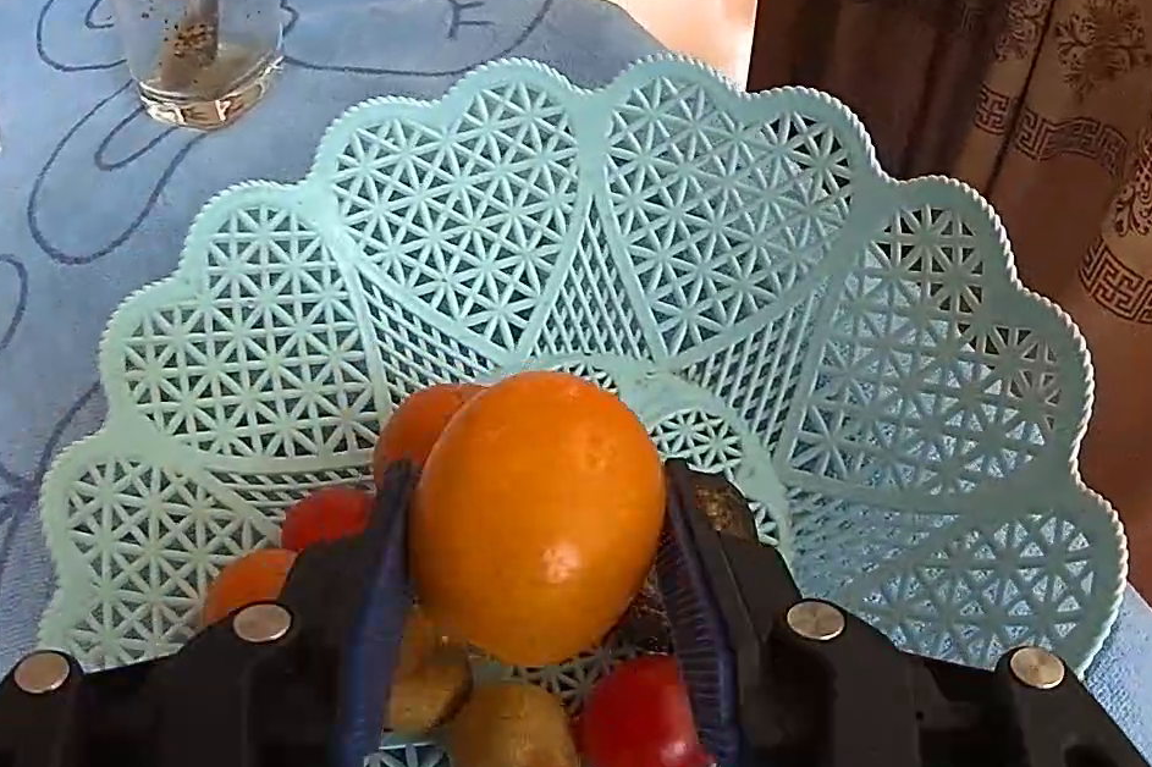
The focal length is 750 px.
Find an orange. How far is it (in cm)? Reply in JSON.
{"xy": [536, 509], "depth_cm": 9.6}
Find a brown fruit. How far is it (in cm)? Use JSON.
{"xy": [516, 757], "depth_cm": 12.1}
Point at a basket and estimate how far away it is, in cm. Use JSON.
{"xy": [815, 327], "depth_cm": 17.3}
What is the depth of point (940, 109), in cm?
86.6
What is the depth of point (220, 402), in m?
0.17
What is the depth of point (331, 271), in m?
0.19
